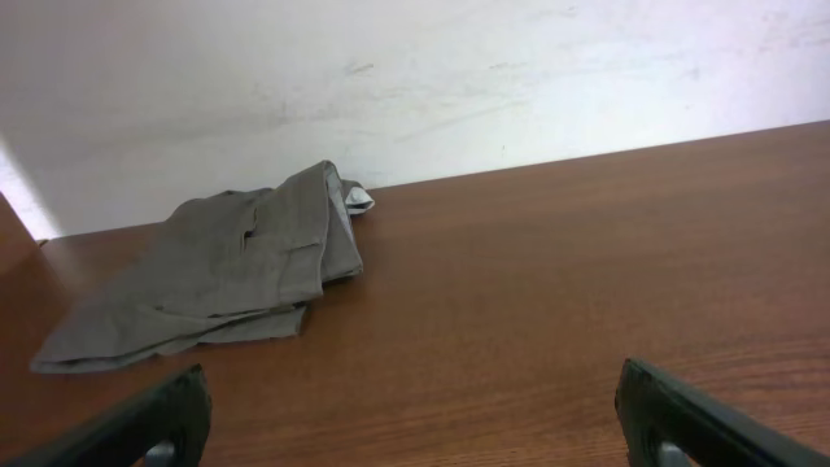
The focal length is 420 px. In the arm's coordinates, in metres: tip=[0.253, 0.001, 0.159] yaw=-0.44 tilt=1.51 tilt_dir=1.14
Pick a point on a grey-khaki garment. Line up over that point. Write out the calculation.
Grey-khaki garment: pixel (247, 252)
Going straight down, the gripper lands: below the image
Gap right in the image ≈ -0.195 m
Gap up in the image ≈ 0.301 m
Image right, in the arm's axes = (cos(yaw), sin(yaw)) = (cos(-0.44), sin(-0.44)) = (0.905, -0.426)
Image up, in the arm's axes = (-sin(yaw), cos(yaw)) = (0.426, 0.905)
Move = gap right × image right + gap up × image up = -0.195 × (0.905, -0.426) + 0.301 × (0.426, 0.905) = (-0.048, 0.355) m
Goal = tip + move = (0.253, 0.001) + (-0.048, 0.355) = (0.205, 0.356) m
Distance to move = √((-0.048)² + 0.355²) = 0.358 m
Already lined up (within 0.02 m)? 0.358 ≥ 0.02, so no
